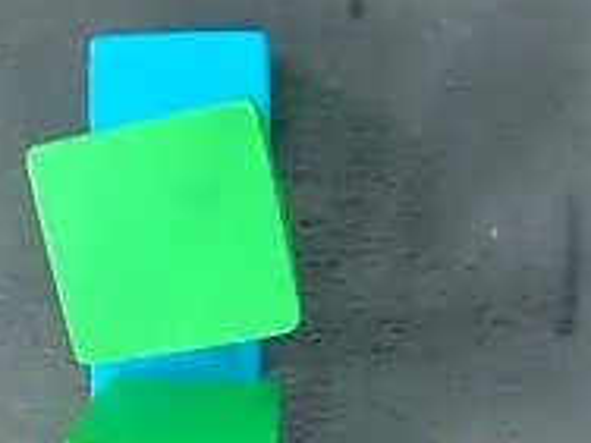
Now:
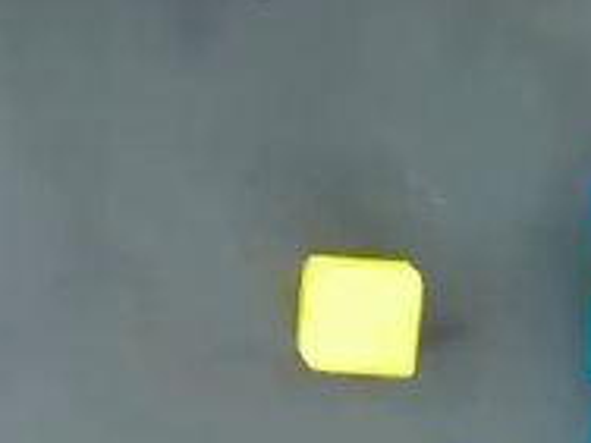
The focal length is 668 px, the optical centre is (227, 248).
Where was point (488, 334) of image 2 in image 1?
out of view
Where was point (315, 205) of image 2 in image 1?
out of view
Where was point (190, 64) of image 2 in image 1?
out of view
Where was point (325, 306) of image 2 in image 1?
out of view
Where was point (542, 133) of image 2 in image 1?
out of view
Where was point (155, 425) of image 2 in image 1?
out of view
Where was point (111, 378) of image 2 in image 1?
out of view
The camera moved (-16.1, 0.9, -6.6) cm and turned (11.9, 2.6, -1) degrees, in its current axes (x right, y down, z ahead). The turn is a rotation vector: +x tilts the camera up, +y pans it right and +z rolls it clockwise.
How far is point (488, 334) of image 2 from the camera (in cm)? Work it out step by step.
Match in image 1: out of view, so can't triangulate
Depth by eye ≈ 20.6 cm
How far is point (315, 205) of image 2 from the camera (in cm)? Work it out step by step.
Match in image 1: out of view, so can't triangulate
Depth by eye ≈ 21.1 cm
